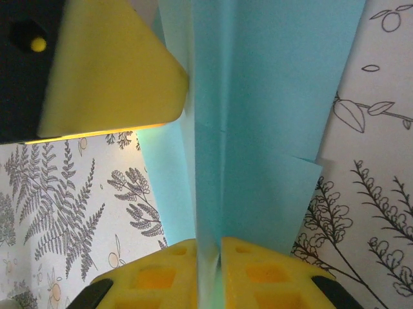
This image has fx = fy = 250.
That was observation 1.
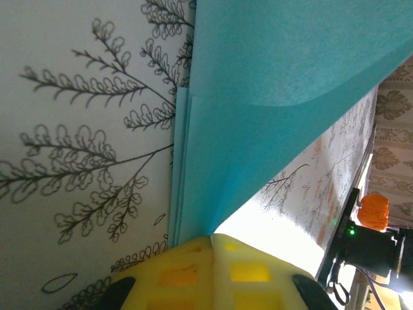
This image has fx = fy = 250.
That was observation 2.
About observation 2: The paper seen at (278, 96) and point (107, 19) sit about 0.053 m from each other.
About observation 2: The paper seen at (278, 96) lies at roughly 0.081 m from the camera.
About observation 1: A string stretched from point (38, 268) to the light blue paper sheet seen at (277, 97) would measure 0.203 m.
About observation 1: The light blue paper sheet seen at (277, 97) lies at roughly 0.088 m from the camera.
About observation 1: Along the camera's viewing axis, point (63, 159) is 0.171 m out.
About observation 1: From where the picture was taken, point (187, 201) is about 0.107 m away.
